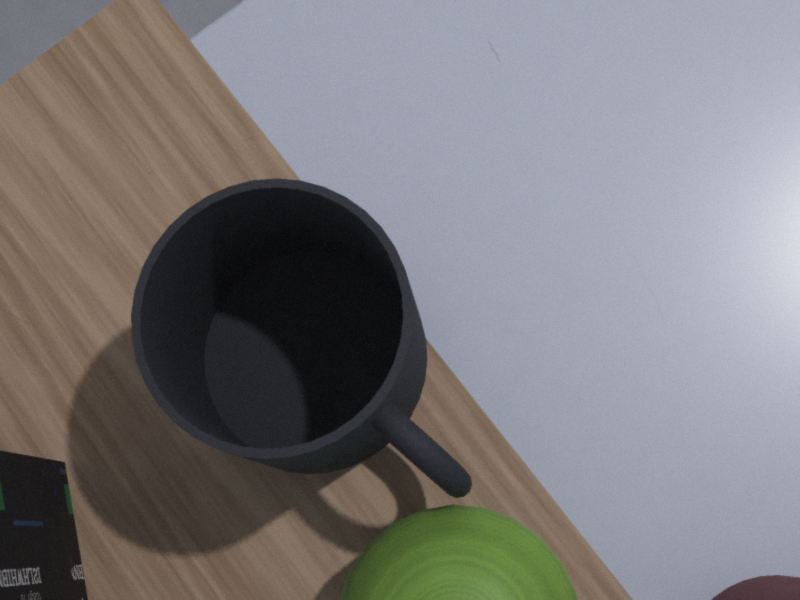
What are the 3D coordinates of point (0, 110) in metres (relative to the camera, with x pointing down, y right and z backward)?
(-0.079, -0.166, -0.510)

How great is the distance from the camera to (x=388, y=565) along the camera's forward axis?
40.0 centimetres

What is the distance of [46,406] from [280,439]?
0.10 m

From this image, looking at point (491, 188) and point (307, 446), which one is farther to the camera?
point (491, 188)

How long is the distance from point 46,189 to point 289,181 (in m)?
0.15

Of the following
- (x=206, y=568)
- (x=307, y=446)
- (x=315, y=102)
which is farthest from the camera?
(x=315, y=102)

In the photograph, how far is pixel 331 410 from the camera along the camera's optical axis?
0.47 m

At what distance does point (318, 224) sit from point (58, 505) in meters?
0.14

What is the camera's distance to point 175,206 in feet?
1.63

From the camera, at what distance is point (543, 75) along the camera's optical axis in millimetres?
497

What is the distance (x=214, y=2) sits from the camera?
2.745 feet

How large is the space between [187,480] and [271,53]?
0.18 meters

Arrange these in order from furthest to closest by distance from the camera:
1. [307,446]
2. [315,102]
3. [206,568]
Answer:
[315,102] → [206,568] → [307,446]

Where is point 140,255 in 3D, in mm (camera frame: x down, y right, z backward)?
(-18, -104, -494)

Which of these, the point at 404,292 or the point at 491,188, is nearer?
the point at 404,292

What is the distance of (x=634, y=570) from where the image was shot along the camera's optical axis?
18.02 inches

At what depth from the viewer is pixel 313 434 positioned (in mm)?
471

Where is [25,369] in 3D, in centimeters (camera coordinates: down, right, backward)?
(2.8, -14.9, -48.8)

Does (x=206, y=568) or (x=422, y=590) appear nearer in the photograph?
(x=422, y=590)

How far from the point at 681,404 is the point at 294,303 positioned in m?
0.15

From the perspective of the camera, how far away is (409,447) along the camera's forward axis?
1.279ft

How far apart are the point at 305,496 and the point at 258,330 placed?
2.63 inches

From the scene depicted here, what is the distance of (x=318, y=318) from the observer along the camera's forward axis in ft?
1.57
